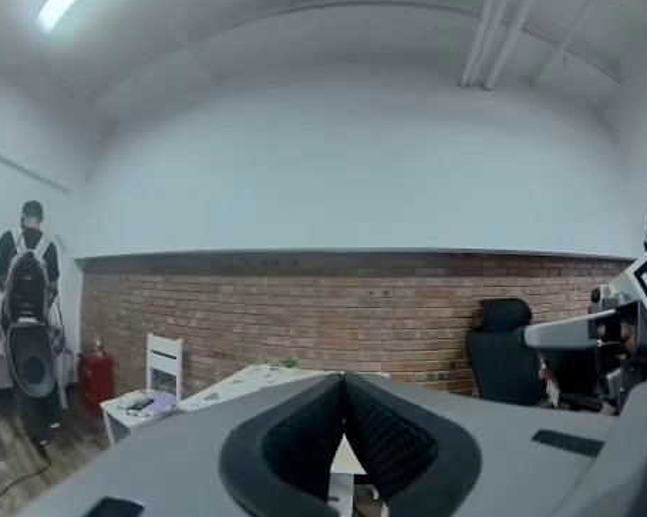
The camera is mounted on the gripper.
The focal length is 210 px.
[request] How far is point (191, 266) from where the picture was taken? Use a full sentence.
[reply] Looking through the camera, point (191, 266) is about 4.5 feet away.
[request] How far away from the viewer does point (269, 148) sit? Use a full sentence.
[reply] The distance from the camera to point (269, 148) is 4.3 feet.
[request] Is point (171, 318) nearer the camera than the table at (256, 379), or is it the reverse? Use a full sentence.
[reply] Between point (171, 318) and the table at (256, 379), the one that comes first in depth is the table at (256, 379).
